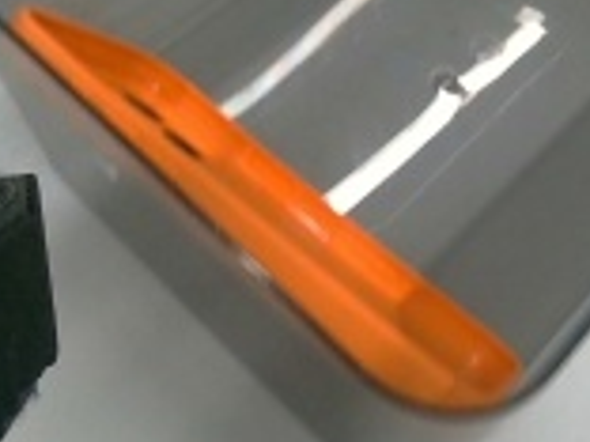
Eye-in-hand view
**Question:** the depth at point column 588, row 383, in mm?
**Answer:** 237 millimeters.

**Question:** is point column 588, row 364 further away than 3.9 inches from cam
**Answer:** Yep.

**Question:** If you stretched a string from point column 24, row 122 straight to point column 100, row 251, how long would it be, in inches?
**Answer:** 2.2 inches.

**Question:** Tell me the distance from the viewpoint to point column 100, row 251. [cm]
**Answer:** 25.9 centimeters.

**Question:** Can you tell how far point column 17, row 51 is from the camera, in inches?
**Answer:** 7.0 inches.

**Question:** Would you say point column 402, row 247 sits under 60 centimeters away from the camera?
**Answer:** Yep.

